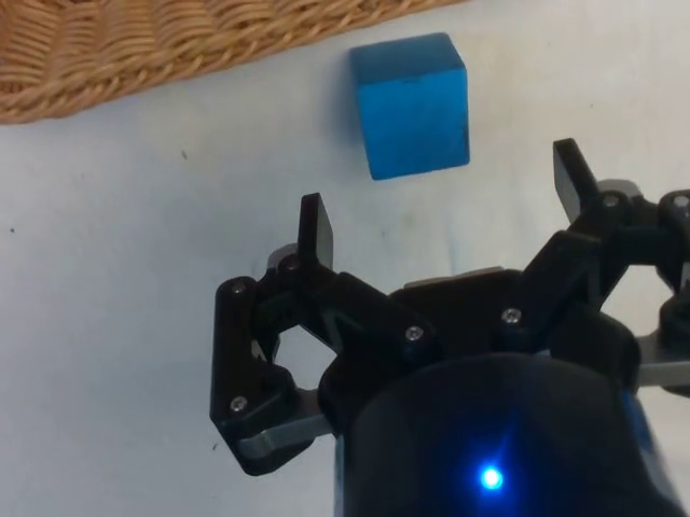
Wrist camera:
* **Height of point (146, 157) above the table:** 0cm
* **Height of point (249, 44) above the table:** 6cm
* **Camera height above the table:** 32cm
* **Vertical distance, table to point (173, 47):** 6cm
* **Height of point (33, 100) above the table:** 7cm
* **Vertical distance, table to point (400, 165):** 5cm
